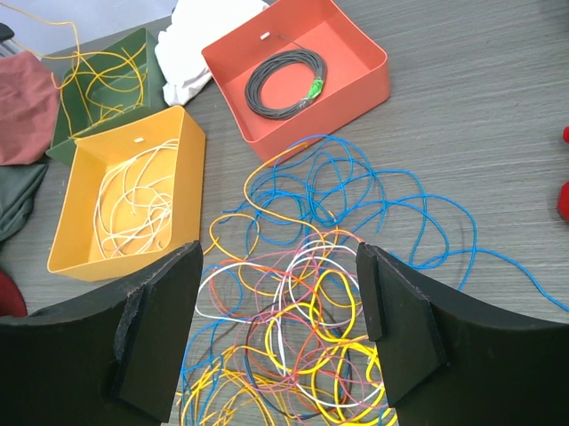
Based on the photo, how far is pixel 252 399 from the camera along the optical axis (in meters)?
0.331

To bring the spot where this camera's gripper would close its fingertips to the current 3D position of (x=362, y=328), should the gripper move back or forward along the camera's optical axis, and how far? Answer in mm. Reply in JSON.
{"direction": "forward", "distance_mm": 172}

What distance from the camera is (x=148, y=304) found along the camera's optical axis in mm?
94

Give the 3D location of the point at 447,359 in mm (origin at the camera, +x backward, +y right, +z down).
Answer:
(-72, 34, 31)

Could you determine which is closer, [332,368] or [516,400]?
[516,400]

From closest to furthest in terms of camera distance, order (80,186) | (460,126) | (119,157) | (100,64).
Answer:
(460,126)
(80,186)
(119,157)
(100,64)

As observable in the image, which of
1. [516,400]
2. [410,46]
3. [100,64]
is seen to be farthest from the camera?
[100,64]

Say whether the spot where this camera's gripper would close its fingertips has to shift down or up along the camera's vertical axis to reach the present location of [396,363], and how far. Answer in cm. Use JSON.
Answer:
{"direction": "down", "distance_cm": 2.8}

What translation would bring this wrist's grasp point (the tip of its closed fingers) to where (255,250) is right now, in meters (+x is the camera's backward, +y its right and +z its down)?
(-0.250, -0.032, 0.026)

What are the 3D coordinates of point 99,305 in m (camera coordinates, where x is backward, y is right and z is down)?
(-0.079, -0.043, 0.021)

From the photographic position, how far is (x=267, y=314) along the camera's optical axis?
0.361 m

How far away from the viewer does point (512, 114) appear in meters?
0.361

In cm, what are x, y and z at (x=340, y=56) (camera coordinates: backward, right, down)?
(-47.5, 7.6, -21.5)

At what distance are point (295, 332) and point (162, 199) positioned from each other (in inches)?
10.05

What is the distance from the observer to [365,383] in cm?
30.0

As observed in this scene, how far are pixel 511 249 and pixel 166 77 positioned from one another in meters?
0.512

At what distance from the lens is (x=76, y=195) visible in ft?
1.568

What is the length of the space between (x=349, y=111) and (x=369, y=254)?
0.305 m

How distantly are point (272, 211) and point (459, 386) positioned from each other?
350 mm

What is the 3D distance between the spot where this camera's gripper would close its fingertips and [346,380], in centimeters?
20.3

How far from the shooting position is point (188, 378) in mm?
363

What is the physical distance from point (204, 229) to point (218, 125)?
0.534 feet

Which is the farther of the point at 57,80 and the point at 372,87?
the point at 57,80

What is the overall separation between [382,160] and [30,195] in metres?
0.571

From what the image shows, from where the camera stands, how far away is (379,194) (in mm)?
375

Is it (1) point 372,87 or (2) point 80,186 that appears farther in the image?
(2) point 80,186

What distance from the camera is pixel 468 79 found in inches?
15.55
